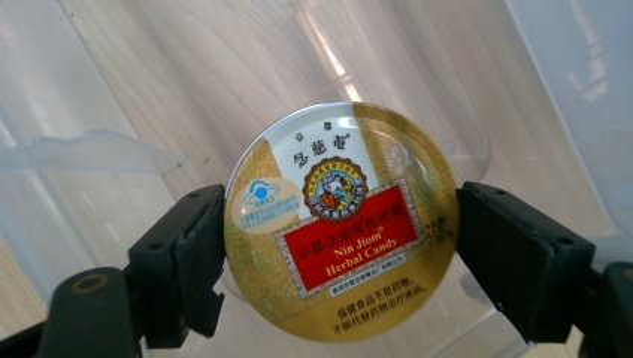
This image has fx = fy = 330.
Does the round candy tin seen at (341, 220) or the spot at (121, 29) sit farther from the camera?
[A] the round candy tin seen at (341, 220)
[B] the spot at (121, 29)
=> B
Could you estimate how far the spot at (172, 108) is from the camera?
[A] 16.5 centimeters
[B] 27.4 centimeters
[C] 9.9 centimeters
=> A
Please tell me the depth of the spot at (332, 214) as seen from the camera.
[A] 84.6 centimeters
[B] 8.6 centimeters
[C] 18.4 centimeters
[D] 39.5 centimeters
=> B
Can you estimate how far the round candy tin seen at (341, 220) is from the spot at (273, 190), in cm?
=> 1.9 centimeters
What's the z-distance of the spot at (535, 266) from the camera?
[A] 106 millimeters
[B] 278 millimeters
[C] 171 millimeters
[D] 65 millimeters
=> D
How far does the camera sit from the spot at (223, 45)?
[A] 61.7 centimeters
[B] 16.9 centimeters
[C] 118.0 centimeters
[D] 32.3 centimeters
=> B
